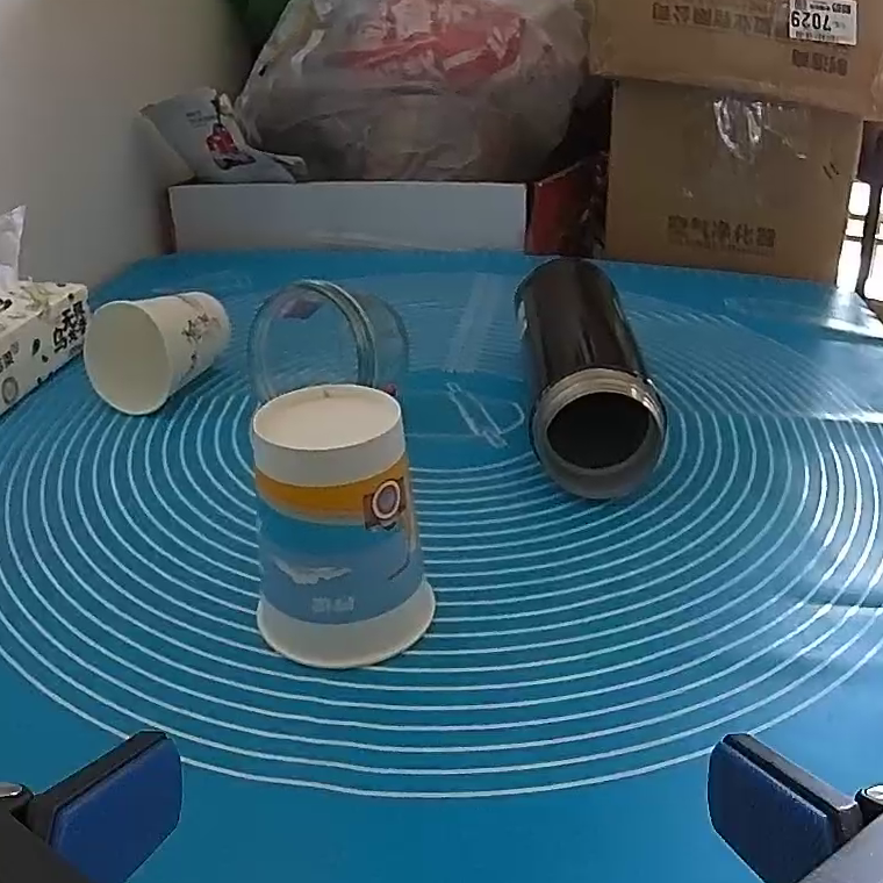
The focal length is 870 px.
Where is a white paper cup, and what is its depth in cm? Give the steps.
Position in the image: (346, 595)
Edge pixels: (340, 384), (347, 667)
Size in pixels = sqrt((347 - 340)^2 + (667 - 384)^2) = 283 px
Actual size ≈ 10.2 cm
Depth = focal length * actual size / size in pixels = 870 * 10.2 / 283 = 31.4 cm
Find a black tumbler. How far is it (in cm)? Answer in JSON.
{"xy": [598, 416], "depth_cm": 40.6}
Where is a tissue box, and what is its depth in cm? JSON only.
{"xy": [11, 343], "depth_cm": 49.2}
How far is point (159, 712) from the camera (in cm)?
29.3
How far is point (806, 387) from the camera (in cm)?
53.3
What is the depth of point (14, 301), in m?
0.51
